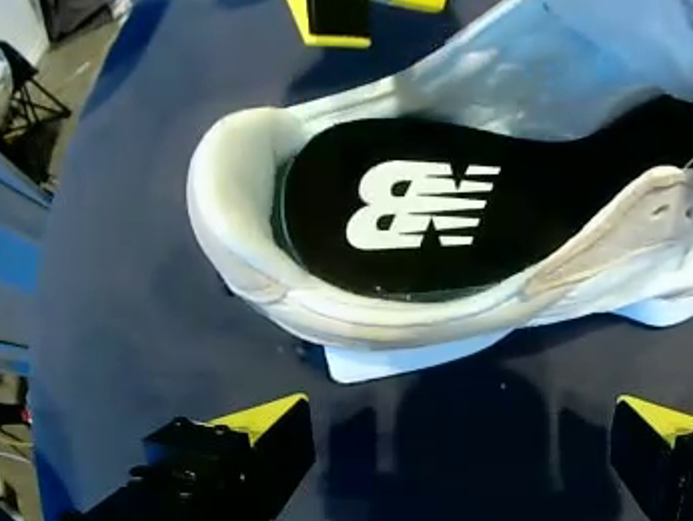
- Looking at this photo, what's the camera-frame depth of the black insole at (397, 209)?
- 132 millimeters
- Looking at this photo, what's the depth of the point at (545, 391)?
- 166 millimeters
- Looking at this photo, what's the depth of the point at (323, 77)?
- 249 millimeters
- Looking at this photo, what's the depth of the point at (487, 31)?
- 110 millimeters
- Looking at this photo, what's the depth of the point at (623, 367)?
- 156 millimeters
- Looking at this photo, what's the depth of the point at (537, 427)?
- 163 millimeters
